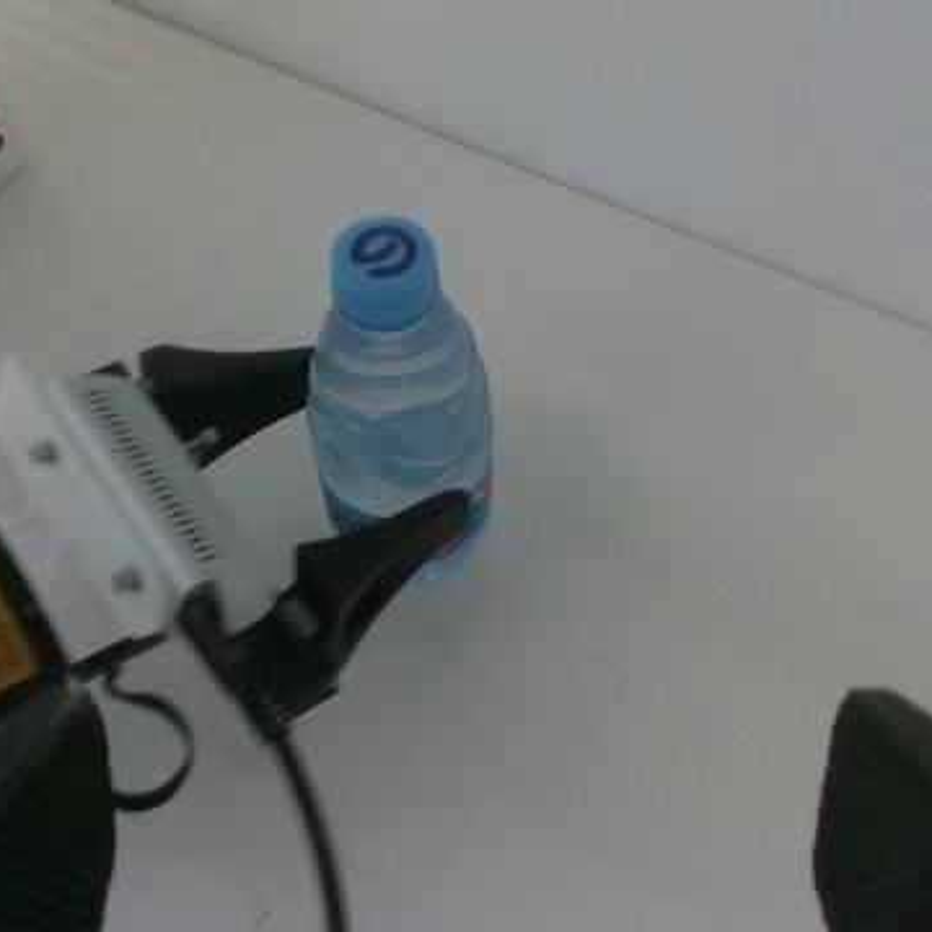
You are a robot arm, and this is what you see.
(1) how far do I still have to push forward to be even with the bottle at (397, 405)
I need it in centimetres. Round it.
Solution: The gripper's remaining advance to be level with the bottle at (397, 405) is 24 centimetres.
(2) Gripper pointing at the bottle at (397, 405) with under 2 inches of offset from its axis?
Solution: Yes
